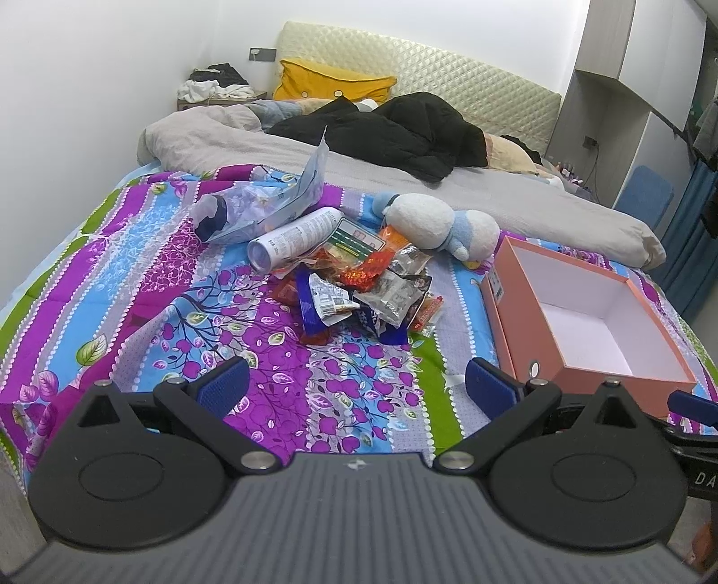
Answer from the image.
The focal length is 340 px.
point <195, 310>/point <405, 308> farther from lens	point <405, 308>
depth to point <440, 266>	64.0cm
range to point <545, 225>	79.1cm
